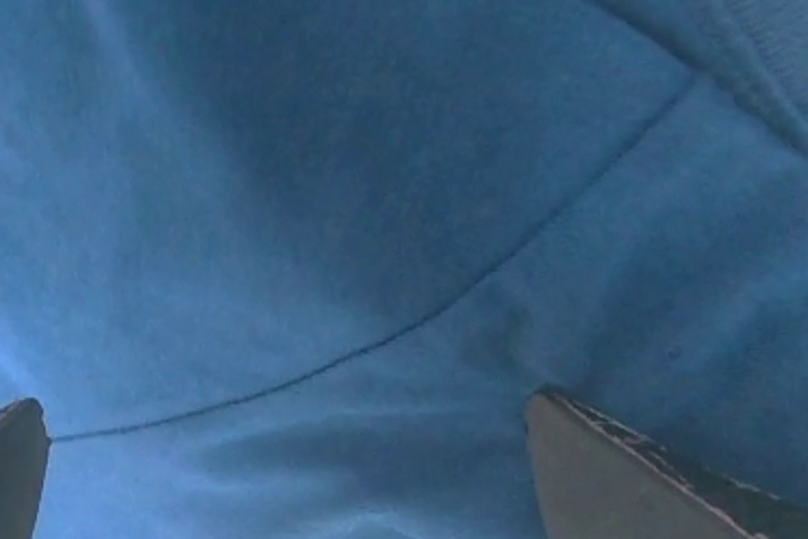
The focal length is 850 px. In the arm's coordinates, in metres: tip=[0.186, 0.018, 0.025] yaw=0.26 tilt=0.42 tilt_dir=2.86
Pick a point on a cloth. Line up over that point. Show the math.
Cloth: pixel (270, 129)
Where the gripper would land: (315, 371)
Gap right in the picture ≈ -0.010 m
Gap up in the picture ≈ 0.045 m
Picture right, in the arm's axes = (cos(yaw), sin(yaw)) = (cos(0.26), sin(0.26)) = (0.966, 0.257)
Picture up, in the arm's axes = (-sin(yaw), cos(yaw)) = (-0.257, 0.966)
Move = gap right * picture right + gap up * picture up = -0.010 * (0.966, 0.257) + 0.045 * (-0.257, 0.966) = (-0.021, 0.041) m
New position = tip + move = (0.186, 0.018) + (-0.021, 0.041) = (0.165, 0.059) m
Distance to move = sqrt((-0.021)^2 + 0.041^2) = 0.046 m
Lined up already (within 0.02 m)? 0.046 >= 0.02, so no
